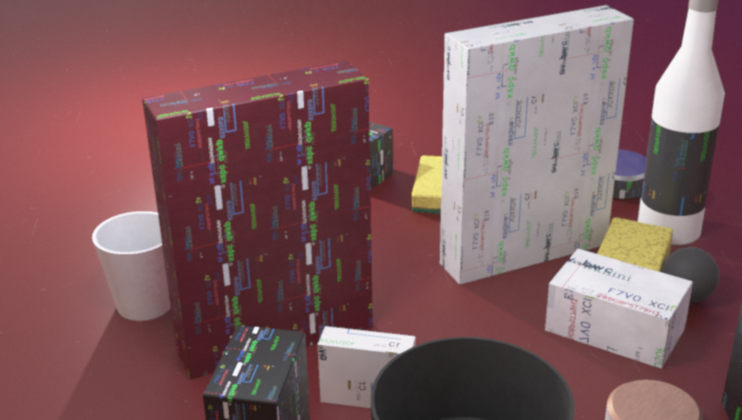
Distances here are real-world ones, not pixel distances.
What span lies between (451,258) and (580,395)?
9.59 inches

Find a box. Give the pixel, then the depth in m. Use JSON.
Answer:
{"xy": [530, 139], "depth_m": 1.115}

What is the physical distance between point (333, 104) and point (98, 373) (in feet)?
1.213

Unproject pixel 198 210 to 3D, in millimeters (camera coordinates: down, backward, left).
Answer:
(0, -945, 160)

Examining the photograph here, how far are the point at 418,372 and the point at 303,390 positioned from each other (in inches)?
5.40

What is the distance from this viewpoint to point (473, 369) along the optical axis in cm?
94.3

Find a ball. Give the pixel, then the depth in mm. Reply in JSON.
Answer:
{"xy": [694, 271], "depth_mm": 1097}

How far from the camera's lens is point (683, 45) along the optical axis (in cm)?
114.9

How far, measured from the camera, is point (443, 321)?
1110 mm

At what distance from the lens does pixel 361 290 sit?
107.1 cm

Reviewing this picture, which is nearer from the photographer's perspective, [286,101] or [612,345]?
[286,101]

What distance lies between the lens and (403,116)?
1.568 metres

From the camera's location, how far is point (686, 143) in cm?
117.1

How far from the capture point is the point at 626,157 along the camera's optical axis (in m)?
1.362

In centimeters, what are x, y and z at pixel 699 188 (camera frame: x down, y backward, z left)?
(-2.5, -120.5, -38.7)

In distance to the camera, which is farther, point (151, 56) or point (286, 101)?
point (151, 56)

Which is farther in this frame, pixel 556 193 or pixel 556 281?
pixel 556 193

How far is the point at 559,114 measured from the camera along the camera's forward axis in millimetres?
1116

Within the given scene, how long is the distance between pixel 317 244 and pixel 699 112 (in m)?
0.466
